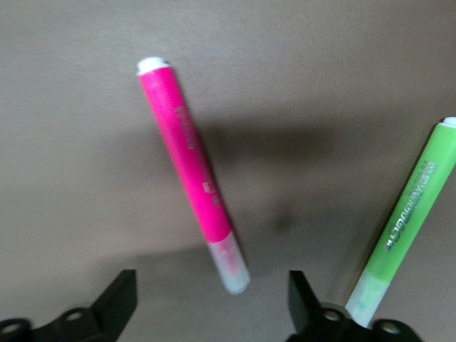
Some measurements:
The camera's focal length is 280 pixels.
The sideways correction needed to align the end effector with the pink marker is 0.4 in to the left.
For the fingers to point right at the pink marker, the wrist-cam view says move up.
